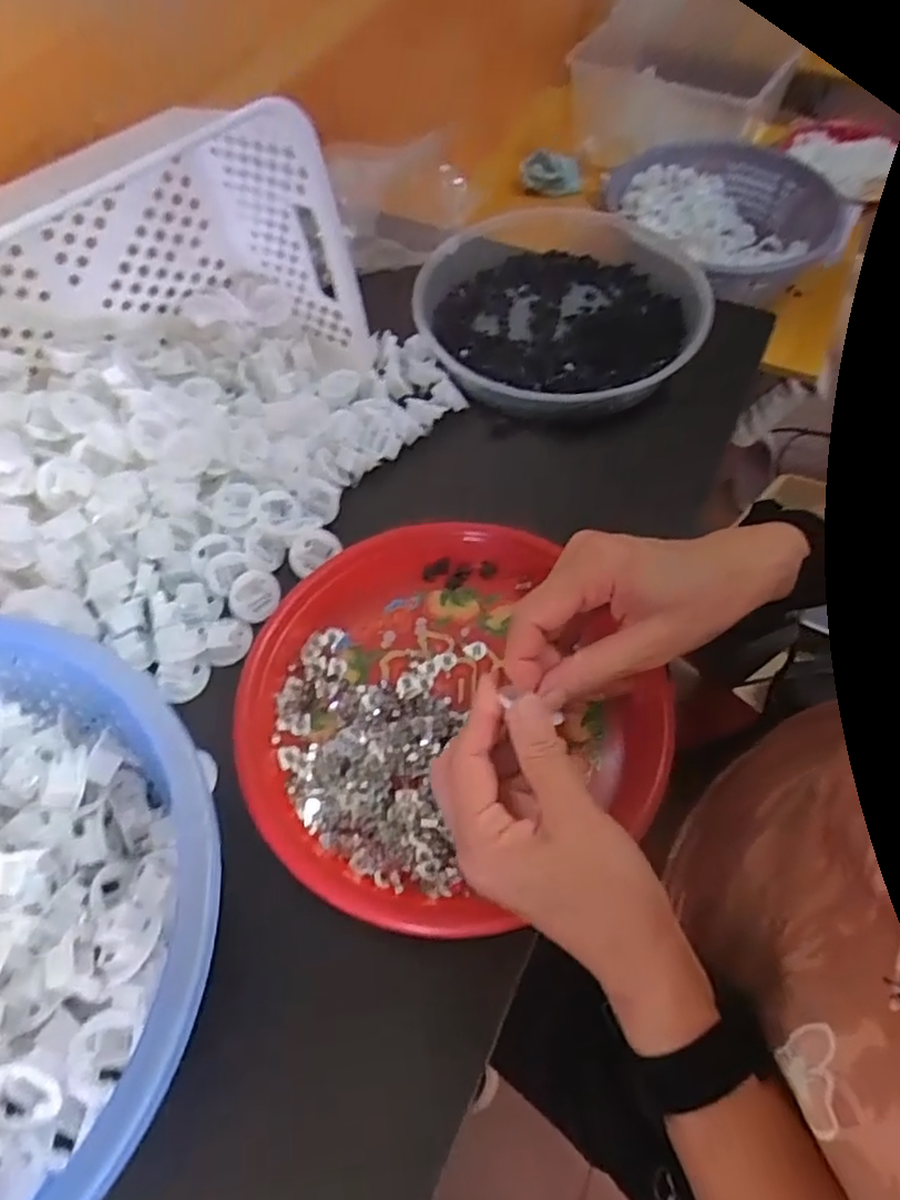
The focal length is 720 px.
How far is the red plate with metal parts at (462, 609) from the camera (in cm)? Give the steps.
Opposite edges: (233, 730), (675, 730)
True size ~ 25.5 cm
Size in the image = 675 - 233 = 442 px
Depth = focal length * true size / size in the image = 720 * 25.5 / 442 = 41.5 cm
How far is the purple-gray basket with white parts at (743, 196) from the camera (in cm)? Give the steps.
Opposite edges: (650, 149), (807, 272)
True size ~ 26.0 cm
Size in the image = sqrt((807 - 650)**2 + (272 - 149)**2) = 199 px
Depth = focal length * true size / size in the image = 720 * 26.0 / 199 = 94.1 cm
